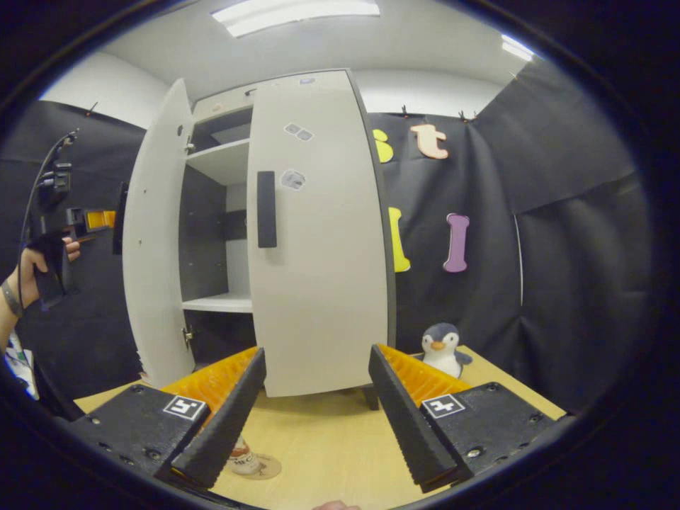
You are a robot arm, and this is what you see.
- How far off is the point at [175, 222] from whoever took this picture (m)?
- 0.360 m
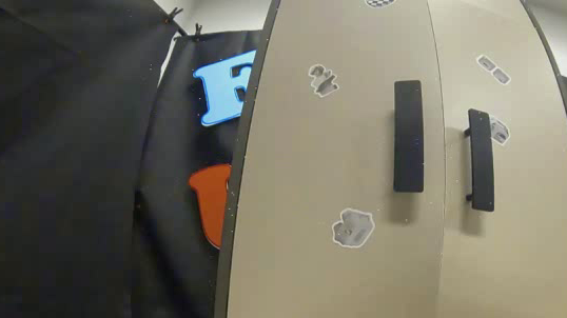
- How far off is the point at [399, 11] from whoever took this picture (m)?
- 0.440 m
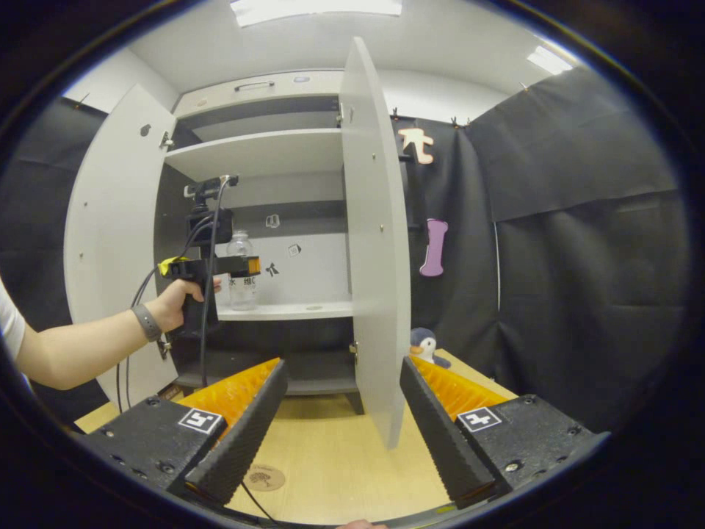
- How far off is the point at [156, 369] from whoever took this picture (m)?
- 0.282 m
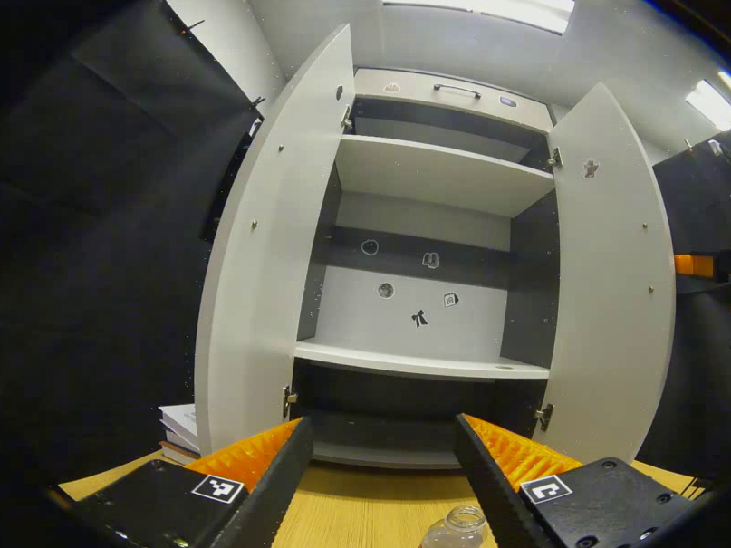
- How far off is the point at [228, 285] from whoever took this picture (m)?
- 0.206 m
